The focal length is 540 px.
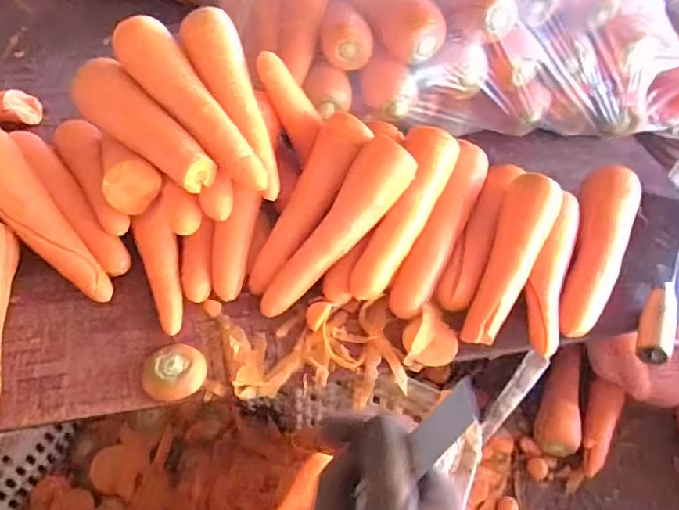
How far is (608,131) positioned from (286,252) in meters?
0.44

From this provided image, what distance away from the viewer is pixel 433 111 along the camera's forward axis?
675 millimetres

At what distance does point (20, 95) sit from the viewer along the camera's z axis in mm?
682

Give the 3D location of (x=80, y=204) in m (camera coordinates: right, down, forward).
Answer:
(-0.260, -0.051, 0.541)

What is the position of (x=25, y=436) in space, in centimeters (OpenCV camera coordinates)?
(-39.1, 22.5, 67.2)

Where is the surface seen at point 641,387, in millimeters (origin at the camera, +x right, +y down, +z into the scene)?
(448, 197, 802)

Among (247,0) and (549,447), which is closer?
(247,0)

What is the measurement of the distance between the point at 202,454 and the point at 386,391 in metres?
0.32

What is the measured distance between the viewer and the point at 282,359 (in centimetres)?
50.8

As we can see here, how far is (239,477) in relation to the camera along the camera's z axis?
71.2 cm

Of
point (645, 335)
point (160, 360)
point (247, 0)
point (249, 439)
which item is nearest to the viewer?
point (160, 360)

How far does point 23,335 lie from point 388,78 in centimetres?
45.8

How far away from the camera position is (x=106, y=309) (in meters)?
0.53

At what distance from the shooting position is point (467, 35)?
0.59 meters

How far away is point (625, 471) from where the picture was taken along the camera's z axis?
31.92 inches

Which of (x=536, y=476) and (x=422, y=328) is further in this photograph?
(x=536, y=476)

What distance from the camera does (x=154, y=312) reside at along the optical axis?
0.52 meters

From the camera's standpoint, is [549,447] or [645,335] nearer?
[645,335]

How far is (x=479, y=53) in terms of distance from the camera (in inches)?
23.57

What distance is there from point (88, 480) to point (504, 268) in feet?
1.96

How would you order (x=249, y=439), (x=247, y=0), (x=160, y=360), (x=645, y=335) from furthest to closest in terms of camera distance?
(x=249, y=439), (x=247, y=0), (x=645, y=335), (x=160, y=360)

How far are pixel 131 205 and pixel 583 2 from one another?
1.782 ft

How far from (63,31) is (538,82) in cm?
70.8
